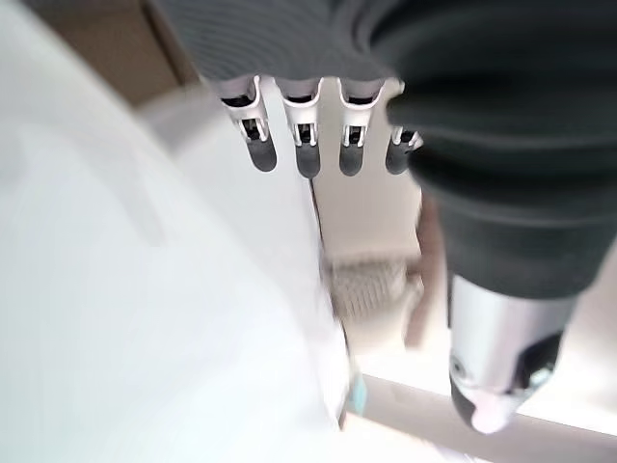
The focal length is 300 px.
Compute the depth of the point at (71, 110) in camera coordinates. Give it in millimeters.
Approx. 233mm.
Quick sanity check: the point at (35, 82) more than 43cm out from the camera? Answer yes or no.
No.
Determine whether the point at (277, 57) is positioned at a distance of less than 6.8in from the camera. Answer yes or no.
Yes.
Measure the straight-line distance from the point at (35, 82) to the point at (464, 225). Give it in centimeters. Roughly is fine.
Approx. 29cm.
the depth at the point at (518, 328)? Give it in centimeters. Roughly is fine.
Approx. 10cm.
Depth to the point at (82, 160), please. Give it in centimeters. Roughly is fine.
Approx. 25cm.
